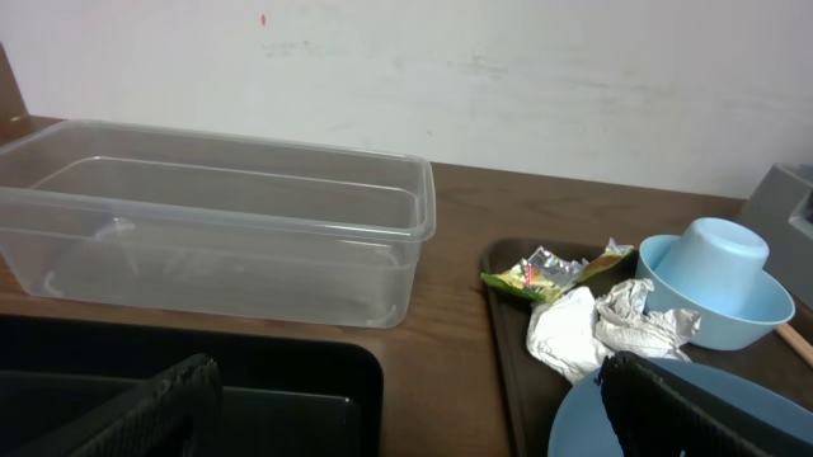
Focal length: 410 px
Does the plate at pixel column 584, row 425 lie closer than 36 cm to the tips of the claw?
Yep
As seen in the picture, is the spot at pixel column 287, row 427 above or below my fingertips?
Below
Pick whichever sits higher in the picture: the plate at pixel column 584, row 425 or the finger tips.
The finger tips
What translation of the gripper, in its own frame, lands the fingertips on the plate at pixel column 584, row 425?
Right 10.4 cm, then down 13.7 cm, then forward 9.4 cm
